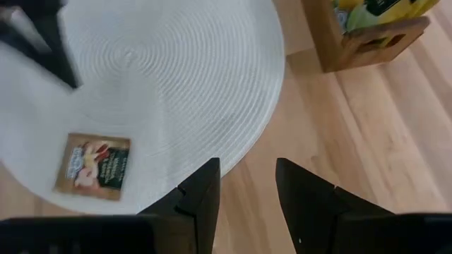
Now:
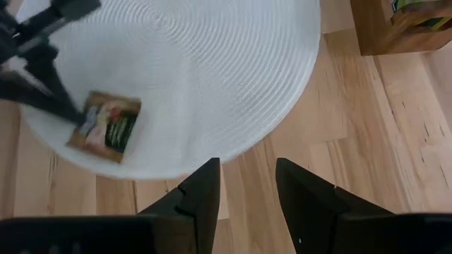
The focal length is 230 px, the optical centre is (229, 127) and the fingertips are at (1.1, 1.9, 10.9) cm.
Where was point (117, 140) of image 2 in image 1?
[111, 179]
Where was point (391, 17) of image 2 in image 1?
[341, 41]
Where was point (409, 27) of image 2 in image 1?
[361, 46]
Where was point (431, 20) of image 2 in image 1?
[377, 40]
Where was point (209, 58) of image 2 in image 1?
[182, 88]
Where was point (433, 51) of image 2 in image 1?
[387, 62]
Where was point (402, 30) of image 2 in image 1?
[354, 50]
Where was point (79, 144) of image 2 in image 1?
[68, 188]
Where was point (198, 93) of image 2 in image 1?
[177, 122]
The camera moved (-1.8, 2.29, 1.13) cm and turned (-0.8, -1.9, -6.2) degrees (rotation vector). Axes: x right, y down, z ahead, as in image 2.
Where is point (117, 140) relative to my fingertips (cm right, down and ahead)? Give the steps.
Same point in image 1: (111, 179)
Lens distortion: small
Corrected for the turn = (111, 179) rotated by (0.8, 1.9, 6.2) degrees = (116, 162)
Disparity in y = 162 - 140 = 22 px
Pixels from centre = 162 - 127 = 35 px
Depth = (focal length · move down - pixels from centre · move ahead) / disparity = (230 · 2.29 - 35 · 1.13) / 22 = (526.7 - 39.55) / 22 = 487.15 / 22 = 22.1 cm
Right of the camera = (x - centre x) · depth / focal length = (117 - 229) · 22.1 / 230 = -10.8 cm
Down from the camera = (y - centre y) · depth / focal length = (140 - 127) · 22.1 / 230 = 1.2 cm
From the fingertips = (right, down, depth) - fingertips = (-10.8, 1.2, 22.1) - (1.1, 1.9, 10.9) = (-11.9, -0.7, 11.2) cm
Between the fingers? no
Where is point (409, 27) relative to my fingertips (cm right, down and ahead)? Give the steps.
Same point in image 1: (361, 46)
Lens distortion: small
Corrected for the turn = (361, 46) rotated by (0.8, 1.9, 6.2) degrees = (380, 56)
Disparity in x = 380 - 409 = -29 px
Pixels from centre = 380 - 229 = 151 px
Depth = (focal length · move right - pixels from centre · move ahead) / disparity = (230 · (-1.8) - 151 · 1.13) / (-29) = (-414 - 170.63) / (-29) = -584.63 / (-29) = 20.2 cm
Right of the camera ≈ 16.0 cm
Down from the camera ≈ -8.9 cm
From the fingertips = (right, down, depth) - fingertips = (16.0, -8.9, 20.2) - (1.1, 1.9, 10.9) = (14.9, -10.8, 9.3) cm
Between the fingers? no
